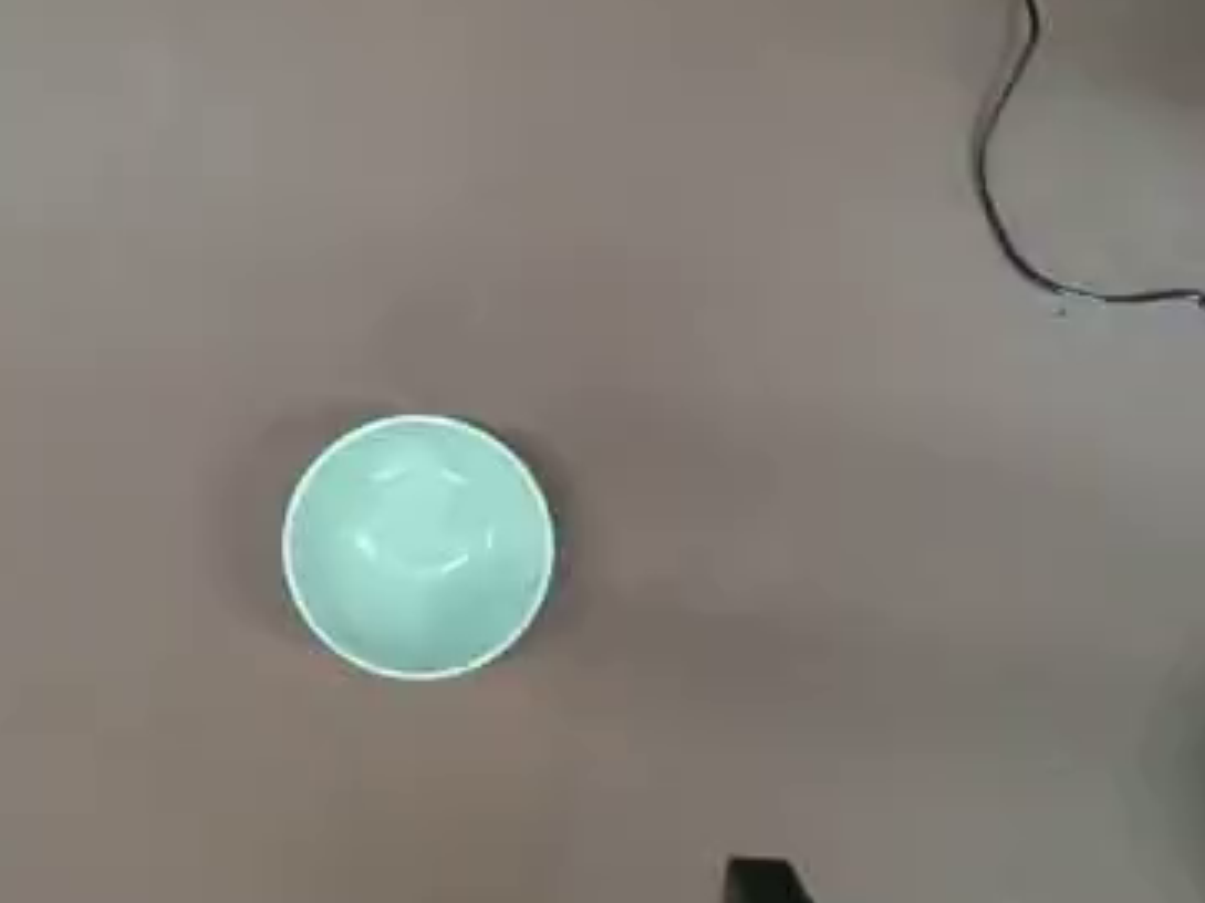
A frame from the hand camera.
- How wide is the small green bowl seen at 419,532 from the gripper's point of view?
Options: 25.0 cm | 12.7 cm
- 12.7 cm
